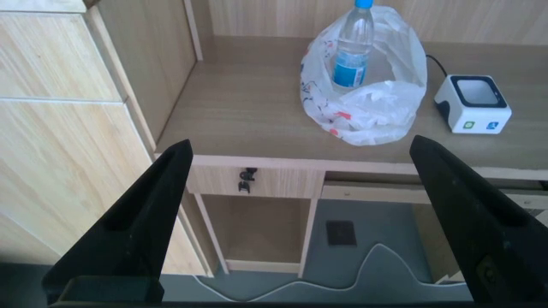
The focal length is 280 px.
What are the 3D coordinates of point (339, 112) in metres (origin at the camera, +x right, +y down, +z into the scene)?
(0.108, -0.086, 0.478)

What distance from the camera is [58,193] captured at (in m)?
0.62

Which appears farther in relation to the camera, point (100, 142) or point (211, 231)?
point (211, 231)

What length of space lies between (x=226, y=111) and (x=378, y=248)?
843 mm

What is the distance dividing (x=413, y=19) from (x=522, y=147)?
0.41 m

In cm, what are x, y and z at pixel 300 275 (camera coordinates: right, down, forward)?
(9.0, 39.2, 100.5)

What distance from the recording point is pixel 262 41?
76.5cm

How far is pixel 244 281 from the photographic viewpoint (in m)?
1.01

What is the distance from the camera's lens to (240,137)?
0.54 metres

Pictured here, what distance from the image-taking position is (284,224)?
1.01 metres

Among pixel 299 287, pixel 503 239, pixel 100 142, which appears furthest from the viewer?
pixel 299 287

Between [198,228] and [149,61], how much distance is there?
1.524ft

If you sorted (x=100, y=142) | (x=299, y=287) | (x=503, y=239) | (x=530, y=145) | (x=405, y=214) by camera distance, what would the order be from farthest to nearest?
(x=405, y=214)
(x=299, y=287)
(x=530, y=145)
(x=100, y=142)
(x=503, y=239)

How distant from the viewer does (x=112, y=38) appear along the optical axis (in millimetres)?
382

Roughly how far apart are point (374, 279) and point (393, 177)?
61.6 cm

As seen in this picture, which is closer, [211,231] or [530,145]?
[530,145]

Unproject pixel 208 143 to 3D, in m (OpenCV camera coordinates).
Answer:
(-0.122, -0.038, 0.526)

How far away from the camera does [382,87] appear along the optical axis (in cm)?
43.6

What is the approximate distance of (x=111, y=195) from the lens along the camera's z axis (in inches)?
24.31

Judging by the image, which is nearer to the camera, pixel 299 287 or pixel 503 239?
pixel 503 239

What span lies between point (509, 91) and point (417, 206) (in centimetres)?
62.2

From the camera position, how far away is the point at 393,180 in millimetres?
584

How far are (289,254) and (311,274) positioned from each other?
0.495ft
